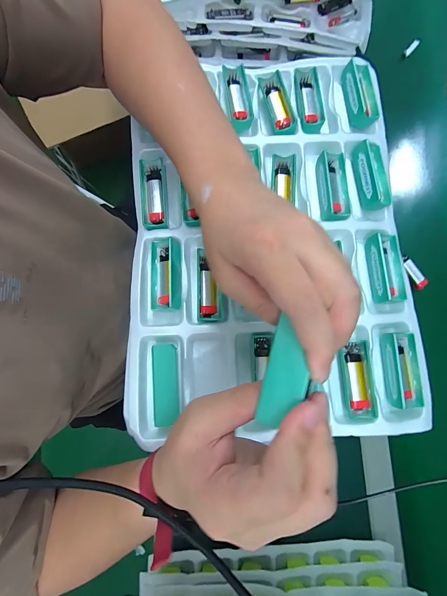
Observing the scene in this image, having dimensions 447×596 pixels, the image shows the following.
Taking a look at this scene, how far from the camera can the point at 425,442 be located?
19.60 inches

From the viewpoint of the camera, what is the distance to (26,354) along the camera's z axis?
22.2 cm

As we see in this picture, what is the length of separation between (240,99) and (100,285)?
0.936ft

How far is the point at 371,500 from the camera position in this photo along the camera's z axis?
1.327 feet

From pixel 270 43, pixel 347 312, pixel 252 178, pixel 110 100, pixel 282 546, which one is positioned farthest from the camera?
pixel 110 100

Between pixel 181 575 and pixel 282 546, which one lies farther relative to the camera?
pixel 282 546

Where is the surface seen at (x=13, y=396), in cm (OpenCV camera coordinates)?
(-16.2, 7.6, 21.7)

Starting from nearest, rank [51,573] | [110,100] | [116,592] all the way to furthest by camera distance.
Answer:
[51,573]
[110,100]
[116,592]

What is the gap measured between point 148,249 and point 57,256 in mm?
100

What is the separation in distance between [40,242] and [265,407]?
0.210 m

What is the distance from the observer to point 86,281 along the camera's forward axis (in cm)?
28.6

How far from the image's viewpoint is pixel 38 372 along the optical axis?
234 mm

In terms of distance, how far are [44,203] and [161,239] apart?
0.119 metres

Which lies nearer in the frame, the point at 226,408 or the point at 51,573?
the point at 226,408

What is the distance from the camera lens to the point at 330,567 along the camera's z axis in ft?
1.116

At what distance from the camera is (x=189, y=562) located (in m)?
0.352

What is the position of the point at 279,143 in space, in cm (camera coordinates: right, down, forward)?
(6.8, -18.7, 34.1)

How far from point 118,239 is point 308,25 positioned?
45.0 centimetres

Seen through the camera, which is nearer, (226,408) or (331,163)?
(226,408)

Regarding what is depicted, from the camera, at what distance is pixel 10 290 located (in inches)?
8.16

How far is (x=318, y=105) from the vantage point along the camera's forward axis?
35.6 centimetres

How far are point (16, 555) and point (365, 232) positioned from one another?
0.465m

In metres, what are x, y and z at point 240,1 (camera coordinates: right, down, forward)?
(0.026, -0.449, 0.427)
